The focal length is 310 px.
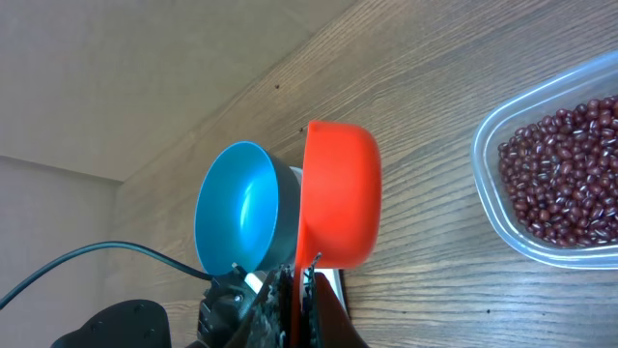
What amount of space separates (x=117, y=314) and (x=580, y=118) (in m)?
0.350

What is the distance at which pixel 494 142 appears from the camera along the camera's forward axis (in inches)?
9.26

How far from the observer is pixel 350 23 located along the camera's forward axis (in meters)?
0.450

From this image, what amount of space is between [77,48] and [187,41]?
16.7cm

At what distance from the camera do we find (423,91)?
0.347 m

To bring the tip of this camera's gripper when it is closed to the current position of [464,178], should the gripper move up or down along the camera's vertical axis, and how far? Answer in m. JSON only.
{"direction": "up", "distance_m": 0.029}

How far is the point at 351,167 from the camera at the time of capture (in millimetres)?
106

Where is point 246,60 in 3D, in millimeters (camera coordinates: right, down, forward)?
(-103, -193, 538)

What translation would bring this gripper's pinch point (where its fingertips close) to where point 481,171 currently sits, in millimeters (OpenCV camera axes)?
(125, -35, 128)

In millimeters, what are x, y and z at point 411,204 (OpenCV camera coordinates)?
(110, 33, 328)

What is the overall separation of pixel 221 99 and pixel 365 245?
585mm

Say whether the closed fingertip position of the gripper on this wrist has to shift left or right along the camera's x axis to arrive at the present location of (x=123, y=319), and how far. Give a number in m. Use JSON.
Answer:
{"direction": "left", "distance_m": 0.127}

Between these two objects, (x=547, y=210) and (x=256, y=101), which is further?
(x=256, y=101)

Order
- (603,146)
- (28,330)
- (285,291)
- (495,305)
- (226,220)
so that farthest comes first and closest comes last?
(28,330), (226,220), (495,305), (603,146), (285,291)

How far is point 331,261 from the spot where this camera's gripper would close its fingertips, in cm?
1.5

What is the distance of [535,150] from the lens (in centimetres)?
22.6

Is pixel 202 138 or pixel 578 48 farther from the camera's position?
pixel 202 138

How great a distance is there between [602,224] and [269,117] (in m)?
0.434

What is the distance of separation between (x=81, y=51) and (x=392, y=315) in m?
0.574

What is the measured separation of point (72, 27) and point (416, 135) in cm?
49.3

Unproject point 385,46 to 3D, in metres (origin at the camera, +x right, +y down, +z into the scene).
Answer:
(0.101, -0.159, 0.397)

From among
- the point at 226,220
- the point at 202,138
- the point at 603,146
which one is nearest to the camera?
the point at 603,146

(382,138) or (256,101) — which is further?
(256,101)

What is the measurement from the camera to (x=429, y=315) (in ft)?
0.960

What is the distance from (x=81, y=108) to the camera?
60.8 centimetres

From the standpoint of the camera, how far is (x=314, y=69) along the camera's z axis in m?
0.480

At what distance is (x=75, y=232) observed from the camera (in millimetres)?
878
